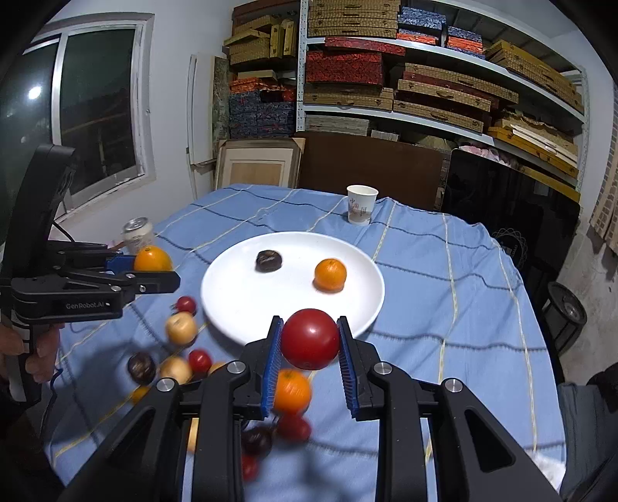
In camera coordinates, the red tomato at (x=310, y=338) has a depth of 9.9 cm.
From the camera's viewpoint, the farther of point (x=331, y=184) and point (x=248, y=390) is point (x=331, y=184).
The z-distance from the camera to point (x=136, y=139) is 99.3 cm.
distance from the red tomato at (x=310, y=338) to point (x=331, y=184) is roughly 136.9 cm
